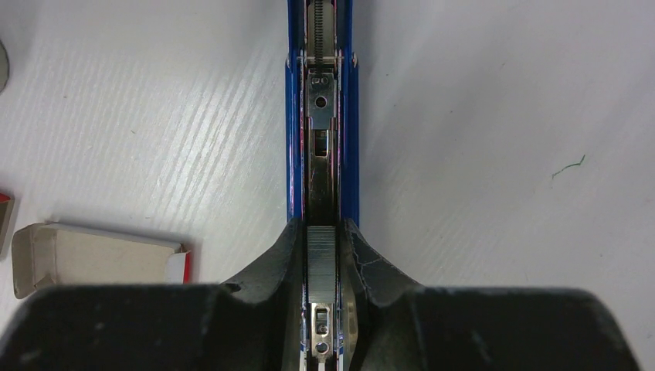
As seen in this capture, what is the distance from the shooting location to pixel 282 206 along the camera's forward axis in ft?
0.538

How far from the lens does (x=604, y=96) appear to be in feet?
0.486

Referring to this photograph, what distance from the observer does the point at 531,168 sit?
156mm

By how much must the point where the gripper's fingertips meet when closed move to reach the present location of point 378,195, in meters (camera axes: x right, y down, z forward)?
(0.027, -0.012, 0.012)

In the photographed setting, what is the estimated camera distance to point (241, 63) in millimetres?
149

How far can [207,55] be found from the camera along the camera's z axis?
0.149m

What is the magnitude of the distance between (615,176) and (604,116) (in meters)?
0.030

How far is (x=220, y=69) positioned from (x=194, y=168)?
1.89 inches

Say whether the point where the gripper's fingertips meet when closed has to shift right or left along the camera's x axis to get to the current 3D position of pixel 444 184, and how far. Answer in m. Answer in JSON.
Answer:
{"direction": "right", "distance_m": 0.058}

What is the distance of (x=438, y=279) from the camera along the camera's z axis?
0.558ft

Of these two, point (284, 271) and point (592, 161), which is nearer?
point (284, 271)

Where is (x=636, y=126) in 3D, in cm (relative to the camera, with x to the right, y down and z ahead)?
(14.1, -2.7, 15.1)

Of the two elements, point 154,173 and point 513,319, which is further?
point 154,173

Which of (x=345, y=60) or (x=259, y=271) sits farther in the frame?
(x=345, y=60)

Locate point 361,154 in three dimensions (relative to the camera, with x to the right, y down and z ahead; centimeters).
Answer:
(1.7, -1.5, 15.7)

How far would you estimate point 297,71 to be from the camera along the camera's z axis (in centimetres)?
12.4

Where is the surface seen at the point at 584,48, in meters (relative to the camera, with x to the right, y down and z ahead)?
(0.113, -0.060, 0.144)

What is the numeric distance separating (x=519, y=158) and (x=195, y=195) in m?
0.156

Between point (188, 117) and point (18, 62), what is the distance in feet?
0.263

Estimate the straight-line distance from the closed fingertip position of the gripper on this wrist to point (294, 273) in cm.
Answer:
6.3

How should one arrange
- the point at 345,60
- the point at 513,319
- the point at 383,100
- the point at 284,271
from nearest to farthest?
the point at 513,319
the point at 284,271
the point at 345,60
the point at 383,100

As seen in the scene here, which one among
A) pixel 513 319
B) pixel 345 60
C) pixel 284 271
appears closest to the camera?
pixel 513 319

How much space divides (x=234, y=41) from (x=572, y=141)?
161mm

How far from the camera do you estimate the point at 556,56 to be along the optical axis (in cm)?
14.5

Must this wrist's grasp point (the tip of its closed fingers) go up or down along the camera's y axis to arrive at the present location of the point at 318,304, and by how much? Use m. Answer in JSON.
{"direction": "down", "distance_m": 0.028}

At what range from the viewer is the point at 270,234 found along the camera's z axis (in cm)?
16.7

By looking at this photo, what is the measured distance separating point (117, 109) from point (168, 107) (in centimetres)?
2.5
